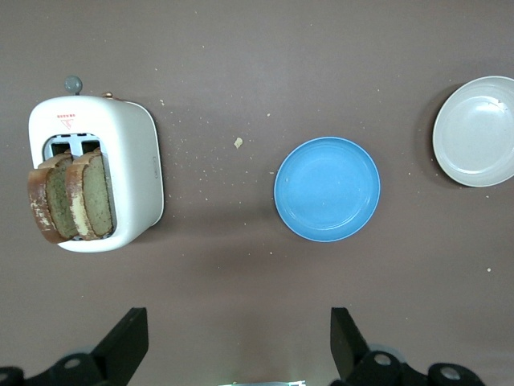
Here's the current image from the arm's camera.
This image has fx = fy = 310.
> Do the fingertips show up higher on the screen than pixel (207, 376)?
Yep.
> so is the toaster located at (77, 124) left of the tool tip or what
Yep.
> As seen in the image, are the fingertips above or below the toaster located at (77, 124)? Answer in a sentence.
The fingertips appear below the toaster located at (77, 124) in the image.
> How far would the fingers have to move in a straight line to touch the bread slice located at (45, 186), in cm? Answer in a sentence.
The bread slice located at (45, 186) lies roughly 32.2 centimeters from the fingertips.
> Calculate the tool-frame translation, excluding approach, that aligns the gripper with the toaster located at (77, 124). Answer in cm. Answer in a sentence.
Aligning the claw with the toaster located at (77, 124) in gripper coordinates takes 23.4 centimeters to the left and 13.7 centimeters up.
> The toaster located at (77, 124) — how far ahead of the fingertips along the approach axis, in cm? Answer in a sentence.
Along the tool axis, the toaster located at (77, 124) sits beyond the tool tip by 26.2 centimeters.
